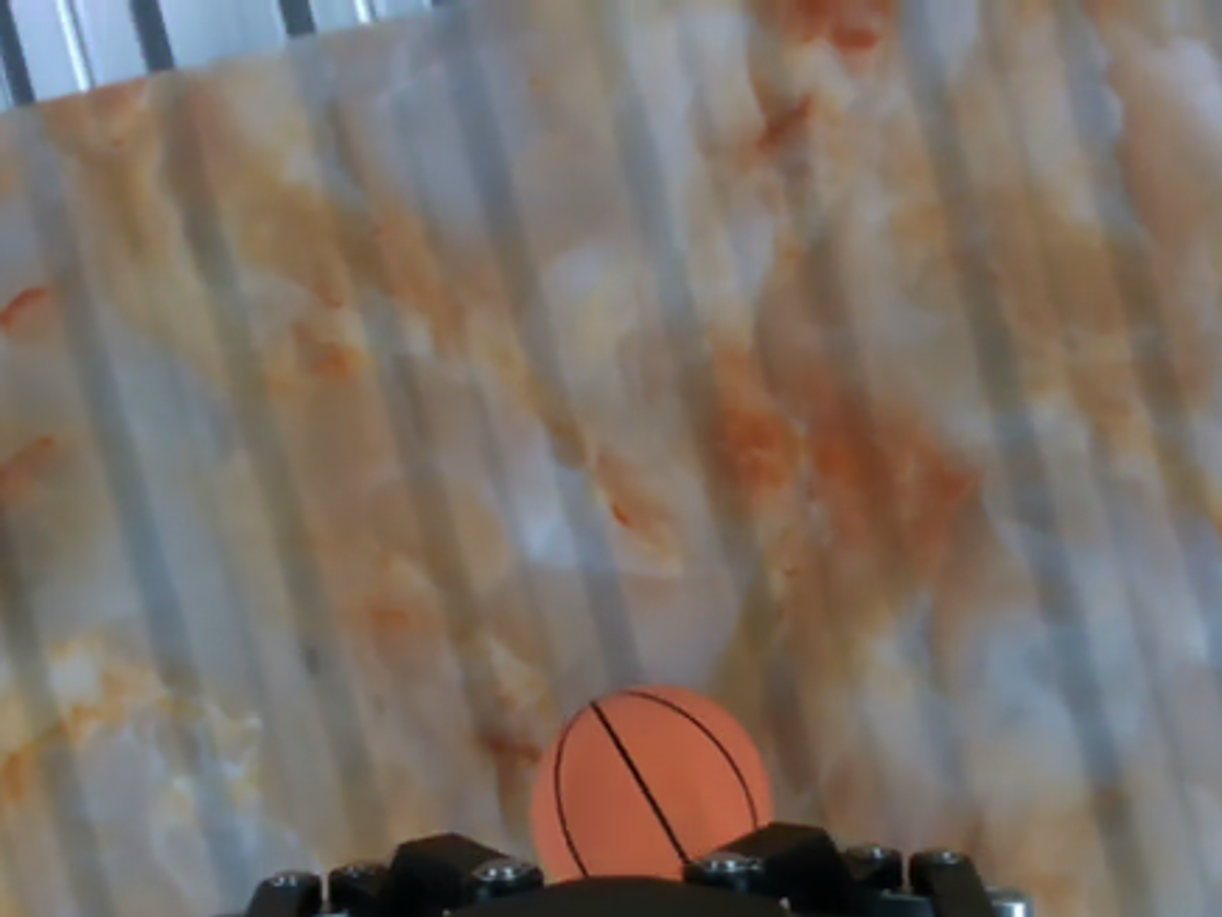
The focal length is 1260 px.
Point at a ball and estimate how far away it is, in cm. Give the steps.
Pixel: (651, 795)
Edges: (533, 785), (765, 779)
Size in pixels = √((765 - 533)² + (785 - 779)²) = 232 px
Real size ≈ 5.7 cm
Depth = focal length · real size / size in pixels = 1260 · 5.7 / 232 = 31.0 cm
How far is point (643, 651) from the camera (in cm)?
35.1
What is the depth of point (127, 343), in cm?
35.0
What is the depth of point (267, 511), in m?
0.352
